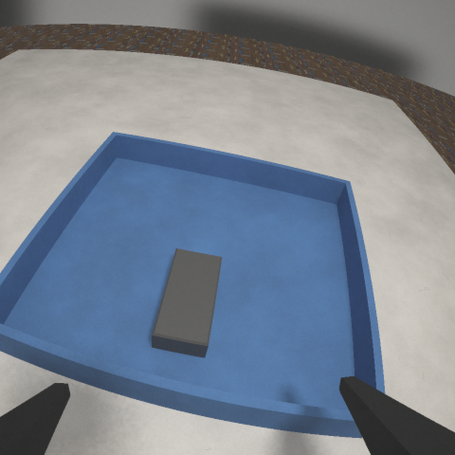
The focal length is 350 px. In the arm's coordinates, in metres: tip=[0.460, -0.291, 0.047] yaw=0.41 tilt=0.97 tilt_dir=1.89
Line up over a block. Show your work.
Block: at (188, 304)
Going straight down, the gripper lands at: (191, 429)
Gap right in the picture ≈ -0.003 m
Gap up in the picture ≈ 0.065 m
Picture right, in the arm's axes = (cos(yaw), sin(yaw)) = (cos(0.41), sin(0.41)) = (0.917, 0.399)
Picture up, in the arm's axes = (-sin(yaw), cos(yaw)) = (-0.399, 0.917)
Move = gap right × picture right + gap up × picture up = -0.003 × (0.917, 0.399) + 0.065 × (-0.399, 0.917) = (-0.029, 0.058) m
New position = tip + move = (0.460, -0.291) + (-0.029, 0.058) = (0.431, -0.233) m
Distance to move = √((-0.029)² + 0.058²) = 0.065 m
Already lined up (within 0.02 m)? 0.065 ≥ 0.02, so no
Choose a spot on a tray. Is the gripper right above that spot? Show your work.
Tray: at (265, 295)
Going straight down, the gripper lands at: (191, 429)
Gap right in the picture ≈ 0.047 m
Gap up in the picture ≈ 0.086 m
Picture right, in the arm's axes = (cos(yaw), sin(yaw)) = (cos(0.41), sin(0.41)) = (0.917, 0.399)
Picture up, in the arm's axes = (-sin(yaw), cos(yaw)) = (-0.399, 0.917)
Move = gap right × picture right + gap up × picture up = 0.047 × (0.917, 0.399) + 0.086 × (-0.399, 0.917) = (0.009, 0.098) m
New position = tip + move = (0.460, -0.291) + (0.009, 0.098) = (0.469, -0.193) m
Distance to move = √(0.009² + 0.098²) = 0.098 m
Lined up (within 0.02 m)? 0.098 ≥ 0.02, so no
